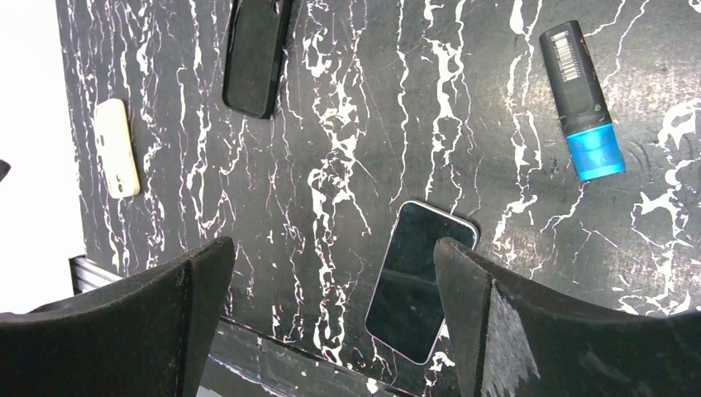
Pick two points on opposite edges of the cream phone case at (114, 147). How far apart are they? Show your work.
Real span ~ 15.4 cm
Opposite edges: (106, 101), (124, 197)
Span in the image = sqrt((124 - 106)**2 + (197 - 101)**2) = 98 px
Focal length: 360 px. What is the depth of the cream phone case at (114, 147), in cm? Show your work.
Distance = focal length * real span / span in the image = 360 * 15.4 / 98 = 56.6 cm
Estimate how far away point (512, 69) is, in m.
0.266
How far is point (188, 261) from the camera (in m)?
0.109
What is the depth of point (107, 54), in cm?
55.8
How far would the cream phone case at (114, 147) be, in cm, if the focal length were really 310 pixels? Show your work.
Distance = focal length * real span / span in the image = 310 * 15.4 / 98 = 48.7 cm
